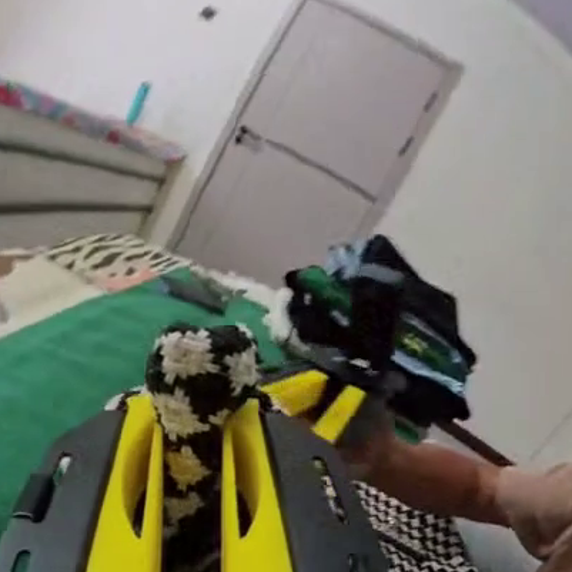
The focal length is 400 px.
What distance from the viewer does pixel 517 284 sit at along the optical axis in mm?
2671

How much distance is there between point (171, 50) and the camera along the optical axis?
2538 millimetres

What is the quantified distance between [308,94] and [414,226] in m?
1.069

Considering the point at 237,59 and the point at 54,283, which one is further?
the point at 237,59

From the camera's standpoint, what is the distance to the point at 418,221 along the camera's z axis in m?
2.659

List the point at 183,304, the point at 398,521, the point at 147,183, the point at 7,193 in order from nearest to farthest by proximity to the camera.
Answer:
the point at 398,521, the point at 183,304, the point at 7,193, the point at 147,183

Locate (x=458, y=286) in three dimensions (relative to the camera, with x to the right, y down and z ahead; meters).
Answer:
(1.170, -0.049, 2.691)

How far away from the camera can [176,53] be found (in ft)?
8.346

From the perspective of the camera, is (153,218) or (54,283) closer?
(54,283)

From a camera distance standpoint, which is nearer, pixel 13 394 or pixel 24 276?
pixel 13 394

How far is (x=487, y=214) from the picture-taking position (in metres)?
2.640

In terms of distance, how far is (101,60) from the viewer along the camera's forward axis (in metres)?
2.514

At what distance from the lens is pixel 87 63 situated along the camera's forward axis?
2505mm

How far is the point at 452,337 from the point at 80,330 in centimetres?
86.2

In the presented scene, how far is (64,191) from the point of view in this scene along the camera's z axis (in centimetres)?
157.9

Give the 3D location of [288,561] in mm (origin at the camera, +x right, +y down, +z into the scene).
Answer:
(3, 52, 66)

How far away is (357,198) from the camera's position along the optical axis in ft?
8.833

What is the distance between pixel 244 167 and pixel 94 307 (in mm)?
2203

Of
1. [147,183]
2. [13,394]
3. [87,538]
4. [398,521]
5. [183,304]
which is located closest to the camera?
[87,538]

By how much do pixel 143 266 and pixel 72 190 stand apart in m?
0.893

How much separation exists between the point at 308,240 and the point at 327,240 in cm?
12.2

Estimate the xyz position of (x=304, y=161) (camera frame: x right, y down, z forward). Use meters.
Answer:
(0.137, -0.813, 2.666)

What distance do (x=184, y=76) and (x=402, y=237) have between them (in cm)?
176.6
